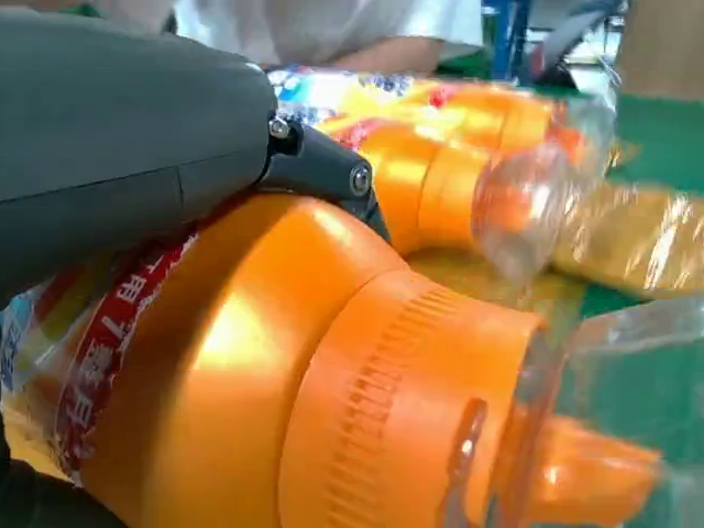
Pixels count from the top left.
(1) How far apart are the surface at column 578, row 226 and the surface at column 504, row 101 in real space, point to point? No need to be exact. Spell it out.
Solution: ninety-two millimetres
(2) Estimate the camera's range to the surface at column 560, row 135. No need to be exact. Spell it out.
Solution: two hundred ninety-eight millimetres
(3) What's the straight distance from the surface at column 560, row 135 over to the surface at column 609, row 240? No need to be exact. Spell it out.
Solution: seventy-one millimetres
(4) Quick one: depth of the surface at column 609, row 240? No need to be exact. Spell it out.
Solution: two hundred seventy-eight millimetres
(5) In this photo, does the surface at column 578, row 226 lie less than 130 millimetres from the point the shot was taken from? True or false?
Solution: false
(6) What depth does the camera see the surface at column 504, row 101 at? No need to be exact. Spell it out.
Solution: three hundred nine millimetres
